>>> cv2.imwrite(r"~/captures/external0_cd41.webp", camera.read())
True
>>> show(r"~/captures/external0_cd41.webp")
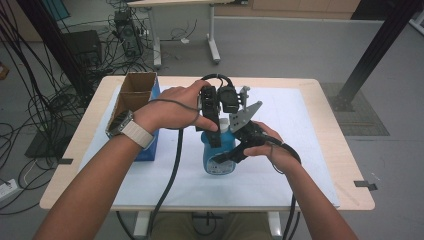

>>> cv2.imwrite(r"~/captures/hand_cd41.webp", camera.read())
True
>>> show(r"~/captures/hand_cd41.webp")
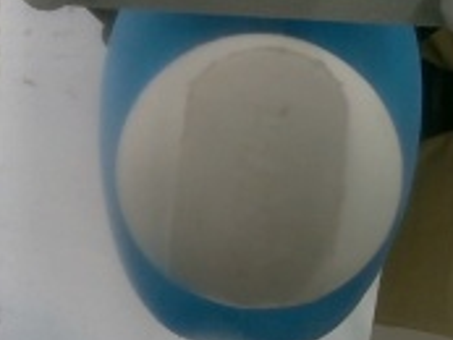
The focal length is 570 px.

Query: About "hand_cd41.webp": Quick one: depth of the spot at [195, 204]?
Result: 0.060 meters
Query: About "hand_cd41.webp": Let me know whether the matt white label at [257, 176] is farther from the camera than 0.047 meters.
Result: yes
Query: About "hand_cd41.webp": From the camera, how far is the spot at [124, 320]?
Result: 0.336 meters
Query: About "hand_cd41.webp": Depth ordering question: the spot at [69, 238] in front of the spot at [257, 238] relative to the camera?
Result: no
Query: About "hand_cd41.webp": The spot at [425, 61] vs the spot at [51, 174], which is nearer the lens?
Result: the spot at [51, 174]
